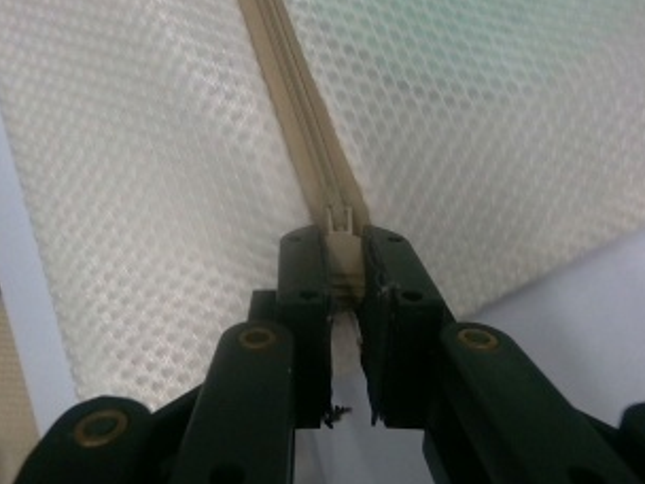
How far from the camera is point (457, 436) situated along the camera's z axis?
68 mm

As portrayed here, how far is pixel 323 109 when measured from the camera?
0.119 metres

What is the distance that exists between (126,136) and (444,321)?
0.108 m

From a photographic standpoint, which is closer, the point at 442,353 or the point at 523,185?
the point at 442,353

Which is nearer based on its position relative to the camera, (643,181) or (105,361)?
(105,361)

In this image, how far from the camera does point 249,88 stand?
125mm

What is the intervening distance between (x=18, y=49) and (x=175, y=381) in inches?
4.56

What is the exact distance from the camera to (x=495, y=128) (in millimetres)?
139

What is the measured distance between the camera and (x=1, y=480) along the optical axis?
0.583ft

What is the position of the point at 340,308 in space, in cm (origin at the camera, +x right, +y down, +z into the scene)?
(0.4, 1.5, 10.2)

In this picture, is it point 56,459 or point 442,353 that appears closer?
point 56,459

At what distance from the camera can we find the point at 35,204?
13.0cm

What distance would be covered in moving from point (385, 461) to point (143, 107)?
12.2cm

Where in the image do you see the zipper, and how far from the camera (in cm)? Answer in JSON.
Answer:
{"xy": [291, 96], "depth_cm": 11.9}

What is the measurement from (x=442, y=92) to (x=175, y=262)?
92 millimetres

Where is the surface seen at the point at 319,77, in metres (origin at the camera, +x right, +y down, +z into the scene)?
(-0.001, -0.045, 0.127)

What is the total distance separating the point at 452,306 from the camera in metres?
0.114

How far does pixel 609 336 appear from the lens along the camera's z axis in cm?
13.4
